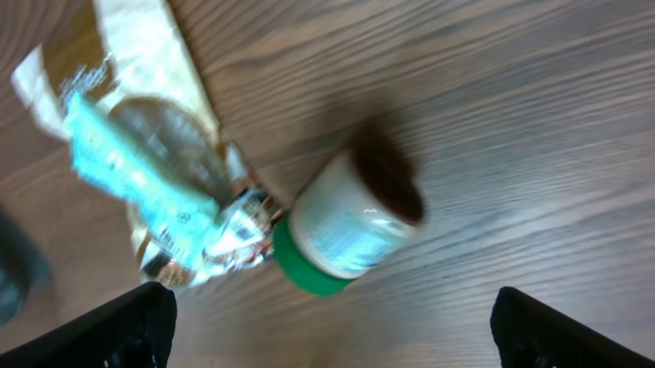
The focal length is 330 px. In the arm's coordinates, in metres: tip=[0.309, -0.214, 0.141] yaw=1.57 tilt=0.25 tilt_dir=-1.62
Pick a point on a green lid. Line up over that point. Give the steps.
Green lid: pixel (310, 279)
Where the gripper would land: (368, 183)
Offset right in the picture ≈ -0.029 m
Offset up in the picture ≈ -0.063 m
Picture right, in the arm's axes = (cos(yaw), sin(yaw)) = (cos(1.57), sin(1.57)) = (0.001, 1.000)
Picture up, in the arm's axes = (-sin(yaw), cos(yaw)) = (-1.000, 0.001)
Move = offset right · picture right + offset up · picture up = -0.029 · (0.001, 1.000) + (-0.063) · (-1.000, 0.001) = (0.063, -0.029) m
Goal = tip + move = (0.309, -0.214) + (0.063, -0.029) = (0.372, -0.243) m
Distance to move = √(0.063² + (-0.029)²) = 0.069 m
Already lined up (within 0.02 m)? 0.069 ≥ 0.02, so no
